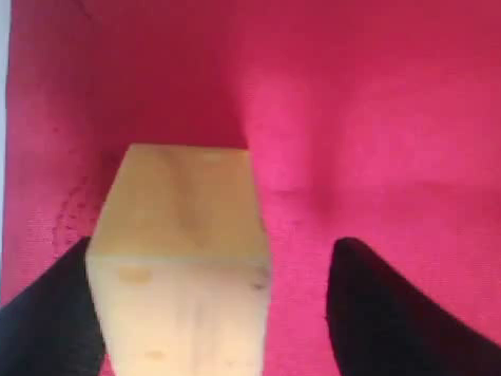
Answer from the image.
left shift needed to align gripper with the red cloth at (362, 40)? no
How much approach distance remains between the fingertips and the red cloth, in cm? 3.6cm
